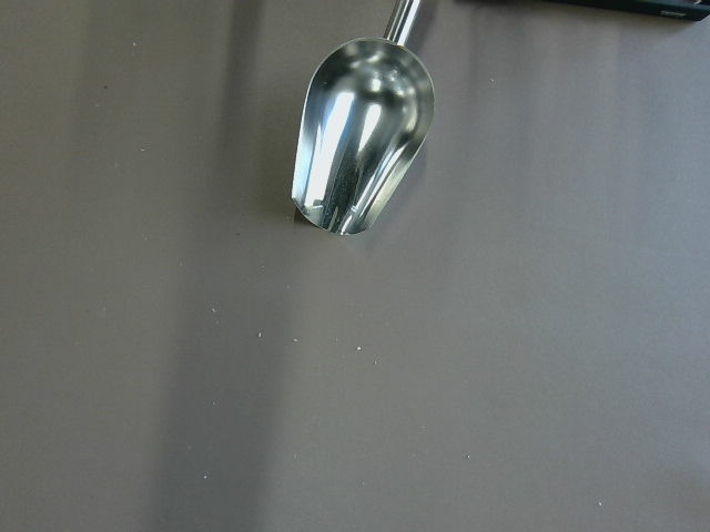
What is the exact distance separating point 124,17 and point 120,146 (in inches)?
4.36

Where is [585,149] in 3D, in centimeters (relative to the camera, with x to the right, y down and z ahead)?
(18.6, -9.4, 41.8)

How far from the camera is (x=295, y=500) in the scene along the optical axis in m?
0.409

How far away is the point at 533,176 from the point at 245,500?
34.9cm

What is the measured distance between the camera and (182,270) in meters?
0.419

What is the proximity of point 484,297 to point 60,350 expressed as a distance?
347 millimetres

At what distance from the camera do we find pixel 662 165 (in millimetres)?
416

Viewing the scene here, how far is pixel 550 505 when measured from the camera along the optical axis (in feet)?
1.328

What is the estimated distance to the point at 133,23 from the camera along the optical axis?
1.410ft

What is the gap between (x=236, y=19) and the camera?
429mm

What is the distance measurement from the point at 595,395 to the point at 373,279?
19.9 centimetres

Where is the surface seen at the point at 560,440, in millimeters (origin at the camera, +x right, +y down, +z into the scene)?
(162, 140, 407)

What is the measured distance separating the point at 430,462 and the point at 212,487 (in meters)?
0.176

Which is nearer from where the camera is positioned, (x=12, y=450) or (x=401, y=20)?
(x=401, y=20)

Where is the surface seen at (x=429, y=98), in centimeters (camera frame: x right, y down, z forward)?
(5.5, -12.4, 38.3)

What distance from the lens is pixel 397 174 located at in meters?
0.397

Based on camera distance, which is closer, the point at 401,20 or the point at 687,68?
the point at 401,20

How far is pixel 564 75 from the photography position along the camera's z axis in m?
0.421

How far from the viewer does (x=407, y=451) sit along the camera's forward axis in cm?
40.9

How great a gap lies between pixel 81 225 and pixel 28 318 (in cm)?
8.8
